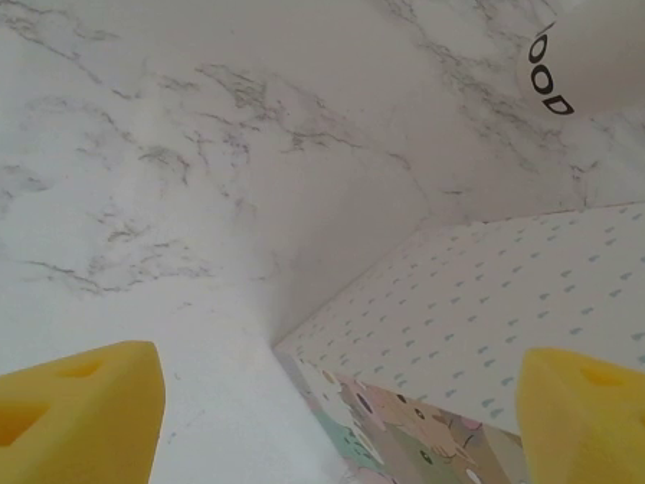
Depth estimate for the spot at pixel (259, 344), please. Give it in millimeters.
291

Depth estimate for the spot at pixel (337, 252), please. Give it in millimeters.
310

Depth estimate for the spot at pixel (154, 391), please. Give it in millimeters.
95

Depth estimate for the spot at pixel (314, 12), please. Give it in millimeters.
314

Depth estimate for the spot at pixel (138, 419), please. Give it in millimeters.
88

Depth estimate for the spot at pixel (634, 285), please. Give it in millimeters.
146

